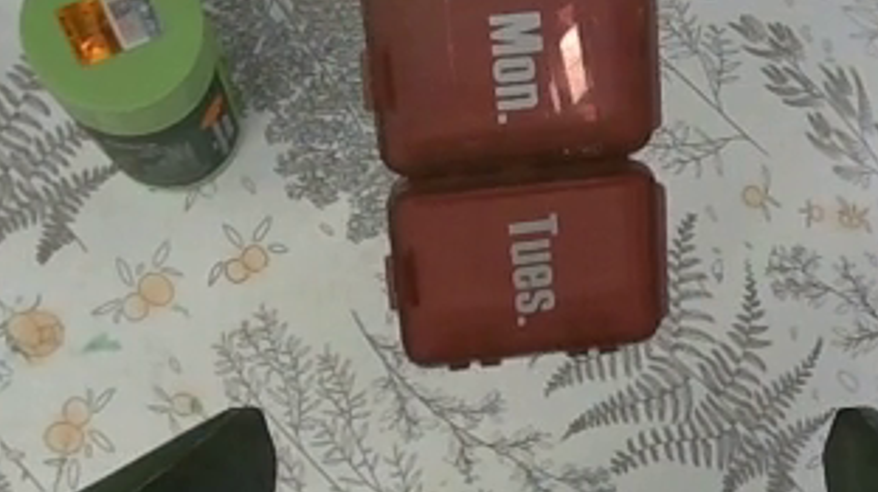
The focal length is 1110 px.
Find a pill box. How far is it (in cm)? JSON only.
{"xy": [552, 262], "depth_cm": 15.8}
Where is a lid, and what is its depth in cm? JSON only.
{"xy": [113, 32], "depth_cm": 30.4}
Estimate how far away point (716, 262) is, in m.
0.439
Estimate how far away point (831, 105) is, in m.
0.456
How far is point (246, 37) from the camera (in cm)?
41.7
